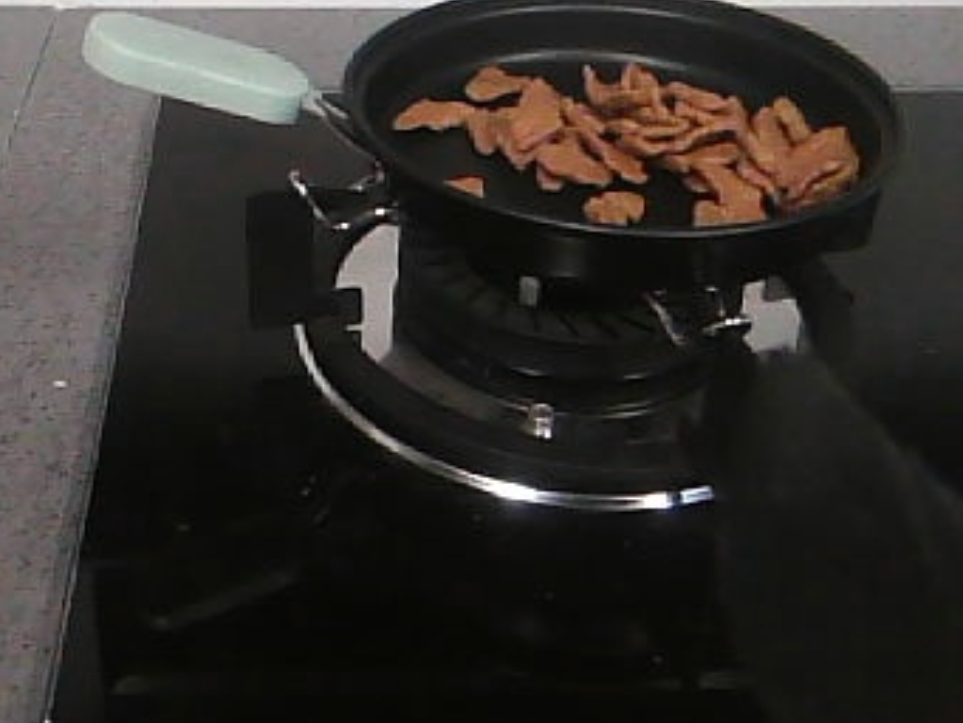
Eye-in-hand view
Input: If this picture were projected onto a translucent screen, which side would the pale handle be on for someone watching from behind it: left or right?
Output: Right
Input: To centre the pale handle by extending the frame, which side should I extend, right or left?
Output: Left
